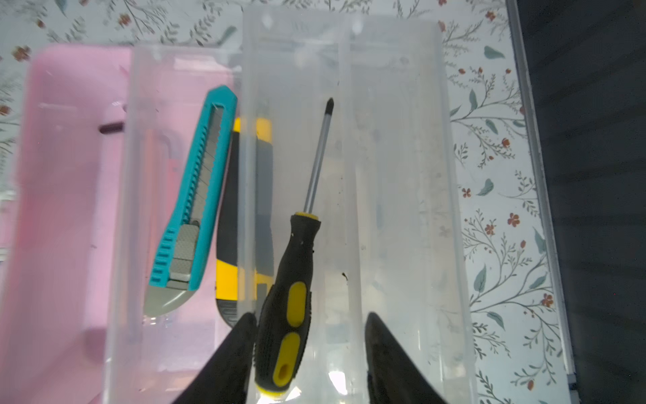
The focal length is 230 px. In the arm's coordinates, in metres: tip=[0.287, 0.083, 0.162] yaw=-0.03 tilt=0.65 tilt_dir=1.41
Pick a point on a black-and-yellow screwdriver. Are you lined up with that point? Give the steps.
Black-and-yellow screwdriver: pixel (297, 276)
Where the gripper would land, going straight down: (304, 310)
Error right in the image ≈ -0.003 m
Error up in the image ≈ 0.015 m
Image right, in the arm's axes = (cos(yaw), sin(yaw)) = (cos(-0.03), sin(-0.03)) = (1.000, -0.030)
Image up, in the arm's axes = (-sin(yaw), cos(yaw)) = (0.030, 1.000)
Move = error right × image right + error up × image up = -0.003 × (1.000, -0.030) + 0.015 × (0.030, 1.000) = (-0.003, 0.015) m
Goal = tip + move = (0.287, 0.083) + (-0.003, 0.015) = (0.284, 0.098) m
Distance to move = √((-0.003)² + 0.015²) = 0.015 m
Lined up (within 0.02 m)? 0.015 < 0.02, so yes
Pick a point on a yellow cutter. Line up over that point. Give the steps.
Yellow cutter: pixel (229, 209)
Where the gripper would land, going straight down: (304, 310)
Error right in the image ≈ -0.050 m
Error up in the image ≈ 0.052 m
Image right, in the arm's axes = (cos(yaw), sin(yaw)) = (cos(-0.03), sin(-0.03)) = (1.000, -0.030)
Image up, in the arm's axes = (-sin(yaw), cos(yaw)) = (0.030, 1.000)
Move = error right × image right + error up × image up = -0.050 × (1.000, -0.030) + 0.052 × (0.030, 1.000) = (-0.048, 0.053) m
Goal = tip + move = (0.287, 0.083) + (-0.048, 0.053) = (0.239, 0.136) m
Distance to move = √((-0.048)² + 0.053²) = 0.072 m
Lined up before the move (within 0.02 m)? 0.072 ≥ 0.02, so no
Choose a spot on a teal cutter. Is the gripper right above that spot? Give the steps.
Teal cutter: pixel (195, 189)
Where the gripper would land, going straight down: (304, 310)
Error right in the image ≈ -0.075 m
Error up in the image ≈ 0.067 m
Image right, in the arm's axes = (cos(yaw), sin(yaw)) = (cos(-0.03), sin(-0.03)) = (1.000, -0.030)
Image up, in the arm's axes = (-sin(yaw), cos(yaw)) = (0.030, 1.000)
Move = error right × image right + error up × image up = -0.075 × (1.000, -0.030) + 0.067 × (0.030, 1.000) = (-0.073, 0.069) m
Goal = tip + move = (0.287, 0.083) + (-0.073, 0.069) = (0.214, 0.152) m
Distance to move = √((-0.073)² + 0.069²) = 0.100 m
Lined up (within 0.02 m)? 0.100 ≥ 0.02, so no
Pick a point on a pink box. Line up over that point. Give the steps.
Pink box: pixel (62, 209)
Where the gripper would land, going straight down: (304, 310)
Error right in the image ≈ -0.201 m
Error up in the image ≈ 0.056 m
Image right, in the arm's axes = (cos(yaw), sin(yaw)) = (cos(-0.03), sin(-0.03)) = (1.000, -0.030)
Image up, in the arm's axes = (-sin(yaw), cos(yaw)) = (0.030, 1.000)
Move = error right × image right + error up × image up = -0.201 × (1.000, -0.030) + 0.056 × (0.030, 1.000) = (-0.199, 0.062) m
Goal = tip + move = (0.287, 0.083) + (-0.199, 0.062) = (0.088, 0.145) m
Distance to move = √((-0.199)² + 0.062²) = 0.208 m
Lined up before the move (within 0.02 m)? 0.208 ≥ 0.02, so no
